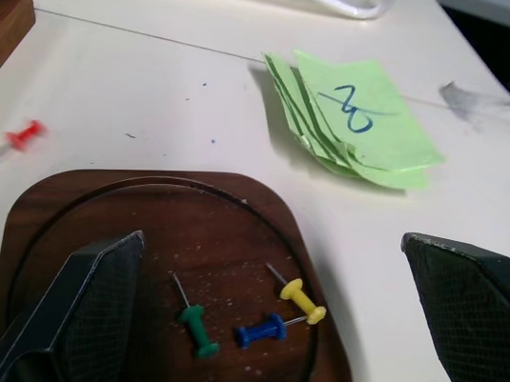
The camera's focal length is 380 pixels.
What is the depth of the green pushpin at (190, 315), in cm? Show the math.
Physical size ~ 3.0 cm
Endpoints: (174, 274), (208, 357)
Size in the image = sqrt((208 - 174)**2 + (357 - 274)**2) = 90 px
Depth = focal length * physical size / size in the image = 380 * 3.0 / 90 = 12.7 cm
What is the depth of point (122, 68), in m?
0.194
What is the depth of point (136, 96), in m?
0.183
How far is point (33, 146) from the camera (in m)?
0.151
